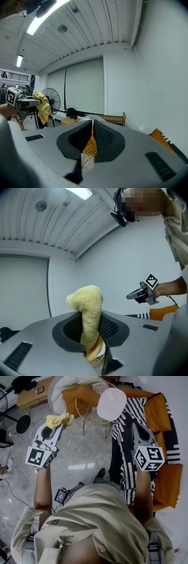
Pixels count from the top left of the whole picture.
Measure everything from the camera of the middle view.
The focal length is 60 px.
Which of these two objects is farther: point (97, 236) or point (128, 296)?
point (97, 236)

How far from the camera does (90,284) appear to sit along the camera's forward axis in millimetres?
1737

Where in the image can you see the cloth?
(88, 311)

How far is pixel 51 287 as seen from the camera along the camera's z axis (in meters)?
1.20

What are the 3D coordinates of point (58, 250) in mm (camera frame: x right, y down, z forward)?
(-1208, -1087, 1521)

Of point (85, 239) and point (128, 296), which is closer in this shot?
point (128, 296)

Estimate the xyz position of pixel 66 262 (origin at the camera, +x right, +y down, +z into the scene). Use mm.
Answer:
(-957, -673, 1757)

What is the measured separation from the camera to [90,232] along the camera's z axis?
129.4 centimetres

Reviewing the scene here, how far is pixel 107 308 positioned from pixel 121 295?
0.53m

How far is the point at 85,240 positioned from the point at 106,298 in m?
1.89

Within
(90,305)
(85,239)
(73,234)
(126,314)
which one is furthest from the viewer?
(85,239)

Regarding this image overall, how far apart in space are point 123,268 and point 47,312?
2156 mm

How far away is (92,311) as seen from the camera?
0.08 metres

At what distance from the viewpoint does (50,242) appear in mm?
1188

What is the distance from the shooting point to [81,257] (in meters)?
2.02

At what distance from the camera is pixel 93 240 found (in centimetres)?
142.2

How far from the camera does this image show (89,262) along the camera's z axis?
177.6 cm

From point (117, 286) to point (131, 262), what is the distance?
628mm
